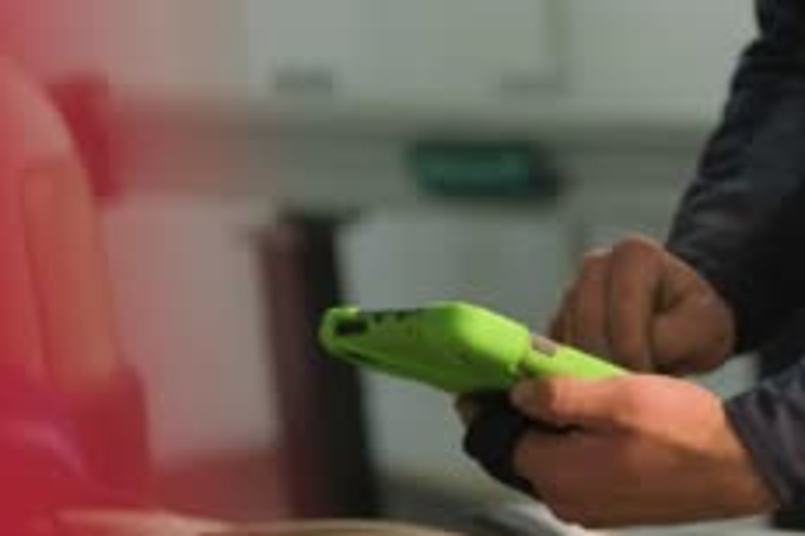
Figure out whether the green tablet at pixel column 453, row 348 or the spot at column 733, row 296 is nearer the camera.
green tablet at pixel column 453, row 348
Figure out whether the spot at column 789, row 40 or the spot at column 719, row 457 is nearer the camera.
spot at column 719, row 457
Kindly provide the distance between the spot at column 733, row 296 and the green tablet at pixel column 453, row 348. Use metres.
0.55
Say whether the spot at column 705, row 299 is located less than 2 m from the camera that shot this.
No.
